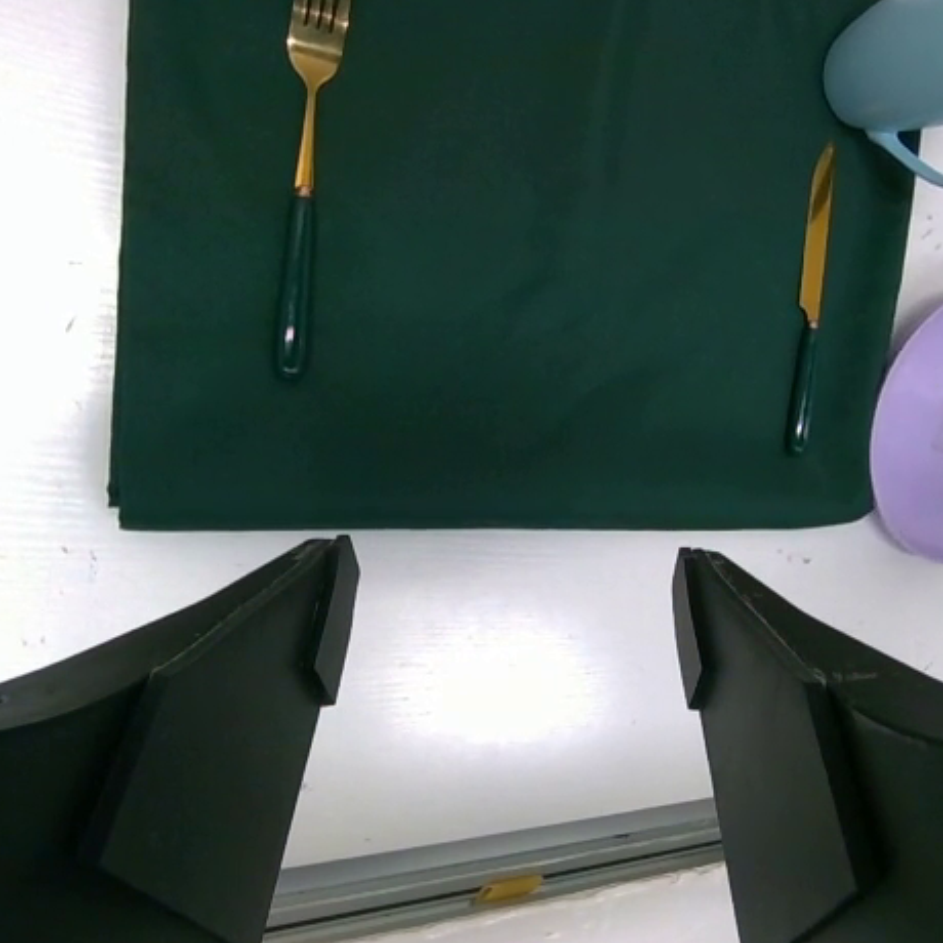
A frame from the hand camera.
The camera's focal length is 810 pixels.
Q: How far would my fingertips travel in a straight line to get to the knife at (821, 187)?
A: ~44.1 cm.
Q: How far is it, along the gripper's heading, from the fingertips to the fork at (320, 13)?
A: ~30.5 cm.
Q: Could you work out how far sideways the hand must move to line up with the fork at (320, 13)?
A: Left: 9.6 cm.
